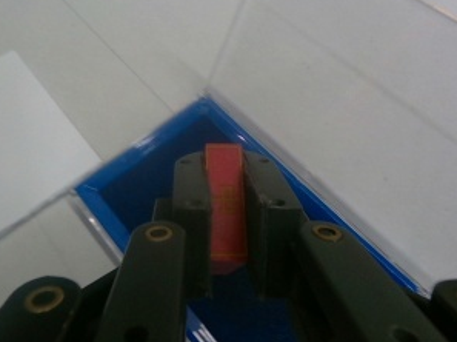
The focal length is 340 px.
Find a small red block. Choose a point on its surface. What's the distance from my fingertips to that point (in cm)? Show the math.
Where the fingertips would meet: at (217, 187), depth: about 11.2 cm
Small red block: at (225, 201), depth: about 9.5 cm
Ahead = object depth - fingertip depth = 9.5 - 11.2 = -1.7 cm
Right of the fingertips: about 0.1 cm
Down from the fingertips: about 0.3 cm
Total distance = sqrt(ahead^2 + right^2 + down^2) = sqrt((-1.7)^2 + 0.1^2 + 0.3^2) = 1.7 cm
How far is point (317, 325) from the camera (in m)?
0.064
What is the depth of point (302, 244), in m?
0.069
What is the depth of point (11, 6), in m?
0.232
